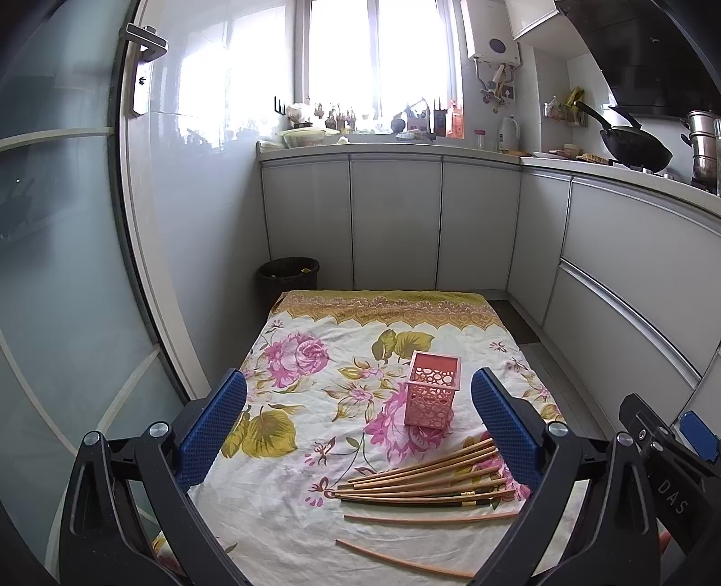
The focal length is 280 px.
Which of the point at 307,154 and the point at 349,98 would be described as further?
the point at 349,98

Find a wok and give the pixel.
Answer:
[636, 146]

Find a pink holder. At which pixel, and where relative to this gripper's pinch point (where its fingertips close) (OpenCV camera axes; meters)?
[433,387], offset (0.100, 0.093, 0.230)

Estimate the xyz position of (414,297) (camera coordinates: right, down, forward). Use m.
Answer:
(0.155, 0.007, 0.793)

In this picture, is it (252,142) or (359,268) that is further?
(359,268)

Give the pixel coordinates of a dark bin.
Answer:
(289,277)

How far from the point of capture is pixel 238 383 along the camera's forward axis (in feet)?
0.337

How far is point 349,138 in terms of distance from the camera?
1.545 m

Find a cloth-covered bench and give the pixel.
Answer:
(311, 532)

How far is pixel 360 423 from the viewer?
1.383 feet

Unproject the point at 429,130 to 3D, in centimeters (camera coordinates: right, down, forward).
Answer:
(41.7, -99.5, 143.7)

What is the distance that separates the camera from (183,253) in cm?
61.6

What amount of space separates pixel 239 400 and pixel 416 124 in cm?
179.0

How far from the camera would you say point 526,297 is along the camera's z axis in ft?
3.772

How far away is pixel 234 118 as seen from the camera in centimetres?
79.5

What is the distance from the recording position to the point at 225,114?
72.3 centimetres

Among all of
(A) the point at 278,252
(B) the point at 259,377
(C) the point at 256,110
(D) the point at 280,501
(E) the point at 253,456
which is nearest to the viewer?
(D) the point at 280,501

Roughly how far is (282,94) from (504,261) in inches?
61.40

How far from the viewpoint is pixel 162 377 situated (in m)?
0.393

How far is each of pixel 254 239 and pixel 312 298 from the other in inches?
19.74

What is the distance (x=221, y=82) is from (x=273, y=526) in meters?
1.143
